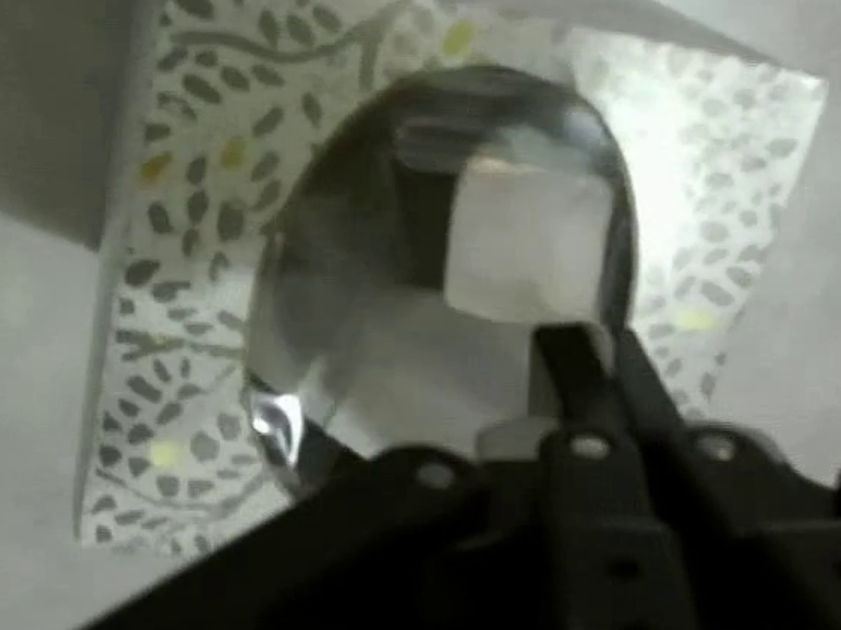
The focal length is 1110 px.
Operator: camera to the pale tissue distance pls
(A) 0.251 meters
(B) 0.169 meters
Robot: B
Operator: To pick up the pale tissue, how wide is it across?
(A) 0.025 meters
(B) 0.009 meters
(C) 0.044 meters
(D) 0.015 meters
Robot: A
